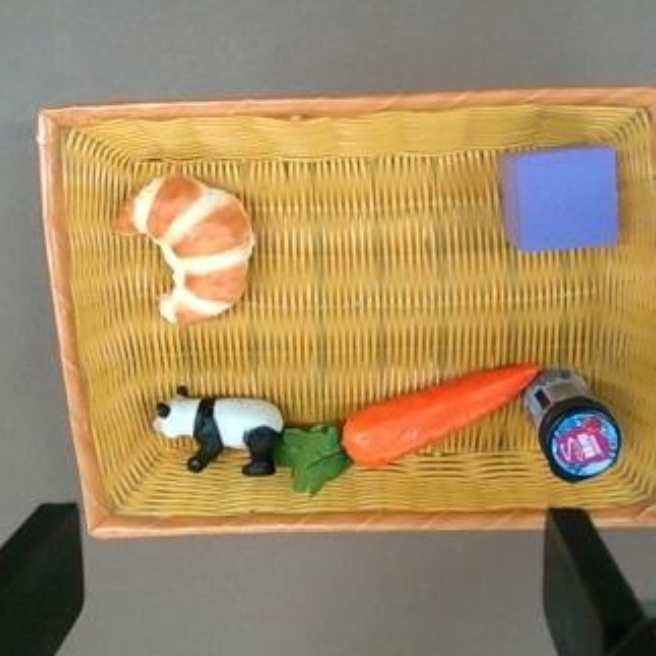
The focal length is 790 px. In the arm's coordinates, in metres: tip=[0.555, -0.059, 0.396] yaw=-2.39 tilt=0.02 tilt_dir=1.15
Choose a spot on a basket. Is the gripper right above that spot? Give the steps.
Basket: at (388, 287)
Going straight down, the gripper lands at: (360, 290)
Gap right in the picture ≈ 0.021 m
Gap up in the picture ≈ 0.002 m
Picture right, in the arm's axes = (cos(yaw), sin(yaw)) = (cos(-2.39), sin(-2.39)) = (-0.731, -0.683)
Picture up, in the arm's axes = (-sin(yaw), cos(yaw)) = (0.683, -0.731)
Move = gap right · picture right + gap up · picture up = 0.021 · (-0.731, -0.683) + 0.002 · (0.683, -0.731) = (-0.014, -0.016) m
Goal = tip + move = (0.555, -0.059) + (-0.014, -0.016) = (0.541, -0.075) m
Distance to move = √((-0.014)² + (-0.016)²) = 0.021 m
Lined up (within 0.02 m)? 0.021 ≥ 0.02, so no
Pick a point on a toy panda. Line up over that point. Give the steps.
Toy panda: at (218, 421)
Going straight down, the gripper lands at: (360, 290)
Gap right in the picture ≈ -0.098 m
Gap up in the picture ≈ -0.086 m
Picture right, in the arm's axes = (cos(yaw), sin(yaw)) = (cos(-2.39), sin(-2.39)) = (-0.731, -0.683)
Picture up, in the arm's axes = (-sin(yaw), cos(yaw)) = (0.683, -0.731)
Move = gap right · picture right + gap up · picture up = -0.098 · (-0.731, -0.683) + (-0.086) · (0.683, -0.731) = (0.013, 0.130) m
Goal = tip + move = (0.555, -0.059) + (0.013, 0.130) = (0.568, 0.071) m
Distance to move = √(0.013² + 0.130²) = 0.131 m
Lined up to begin with (within 0.02 m)? 0.131 ≥ 0.02, so no
